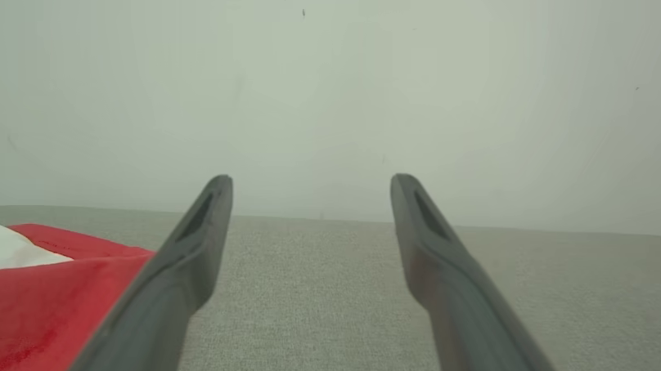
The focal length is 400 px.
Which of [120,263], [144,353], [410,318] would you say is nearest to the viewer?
[144,353]

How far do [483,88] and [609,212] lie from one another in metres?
0.370

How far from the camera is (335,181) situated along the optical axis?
0.657 meters

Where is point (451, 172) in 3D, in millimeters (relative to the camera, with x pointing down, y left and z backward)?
(-22, -203, -684)

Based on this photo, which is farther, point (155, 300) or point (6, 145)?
point (6, 145)

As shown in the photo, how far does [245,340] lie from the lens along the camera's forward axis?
29.6cm

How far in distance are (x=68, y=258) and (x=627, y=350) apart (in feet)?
1.567

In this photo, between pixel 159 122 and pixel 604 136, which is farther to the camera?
pixel 604 136

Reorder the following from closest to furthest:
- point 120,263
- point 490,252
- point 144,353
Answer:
point 144,353, point 120,263, point 490,252

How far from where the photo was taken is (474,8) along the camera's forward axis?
590mm

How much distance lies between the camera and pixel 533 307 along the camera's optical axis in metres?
0.384

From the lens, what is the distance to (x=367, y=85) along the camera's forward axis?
60.7cm

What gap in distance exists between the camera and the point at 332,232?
481mm

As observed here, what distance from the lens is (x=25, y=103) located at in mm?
538

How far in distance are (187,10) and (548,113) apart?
0.587m

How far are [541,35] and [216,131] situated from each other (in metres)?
0.520

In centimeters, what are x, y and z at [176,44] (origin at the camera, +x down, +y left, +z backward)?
(-20.0, 21.7, -54.4)

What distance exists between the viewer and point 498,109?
2.150 ft

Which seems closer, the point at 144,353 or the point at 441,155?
the point at 144,353

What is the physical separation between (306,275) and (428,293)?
0.303 meters

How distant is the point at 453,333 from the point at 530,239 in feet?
1.730

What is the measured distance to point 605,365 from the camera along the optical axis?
326 mm

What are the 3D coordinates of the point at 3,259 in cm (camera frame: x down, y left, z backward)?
(5.6, 24.7, -28.1)
